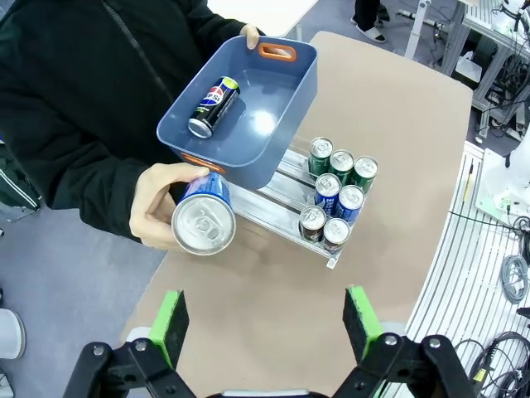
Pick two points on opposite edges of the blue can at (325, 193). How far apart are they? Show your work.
True span ≈ 4.5 cm
Endpoints: (316, 191), (338, 196)
Span in pixels = sqrt((338 - 316)^2 + (196 - 191)^2) = 23 px
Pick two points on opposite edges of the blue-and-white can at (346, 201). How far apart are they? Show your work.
True span ≈ 4.8 cm
Endpoints: (338, 198), (360, 208)
Span in pixels = sqrt((360 - 338)^2 + (208 - 198)^2) = 24 px
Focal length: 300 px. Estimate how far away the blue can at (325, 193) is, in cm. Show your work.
Distance from the camera = focal length * true span / span in pixels = 300 * 4.5 / 23 = 58.7 cm
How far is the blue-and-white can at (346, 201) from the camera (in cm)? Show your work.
Distance from the camera = focal length * true span / span in pixels = 300 * 4.8 / 24 = 60.0 cm
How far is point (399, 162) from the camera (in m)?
0.740
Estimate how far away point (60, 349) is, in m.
1.471
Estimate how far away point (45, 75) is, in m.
0.384
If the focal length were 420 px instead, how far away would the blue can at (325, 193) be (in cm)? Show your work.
Distance from the camera = focal length * true span / span in pixels = 420 * 4.5 / 23 = 82.2 cm
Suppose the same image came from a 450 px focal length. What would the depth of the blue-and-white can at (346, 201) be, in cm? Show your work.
Distance from the camera = focal length * true span / span in pixels = 450 * 4.8 / 24 = 90.0 cm
